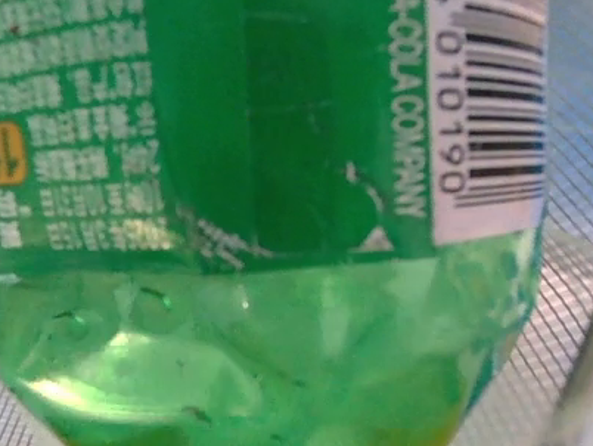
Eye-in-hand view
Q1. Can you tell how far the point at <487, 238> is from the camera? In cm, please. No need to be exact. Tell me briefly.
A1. It's roughly 6 cm from the lens.

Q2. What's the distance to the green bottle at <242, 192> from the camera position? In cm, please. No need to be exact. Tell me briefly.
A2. I'd estimate 5 cm.

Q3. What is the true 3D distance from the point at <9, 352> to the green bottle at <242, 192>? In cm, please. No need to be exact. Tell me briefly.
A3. approx 3 cm

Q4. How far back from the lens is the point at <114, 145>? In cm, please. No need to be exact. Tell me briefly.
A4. That's 5 cm.

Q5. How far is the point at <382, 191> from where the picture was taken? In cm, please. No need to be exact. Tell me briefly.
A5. Maybe 5 cm.

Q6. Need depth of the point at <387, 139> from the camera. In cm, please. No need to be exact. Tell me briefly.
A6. Approximately 5 cm.

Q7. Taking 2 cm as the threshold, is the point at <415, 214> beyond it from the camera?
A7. yes

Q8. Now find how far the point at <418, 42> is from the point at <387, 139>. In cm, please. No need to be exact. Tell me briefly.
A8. 1 cm or so.

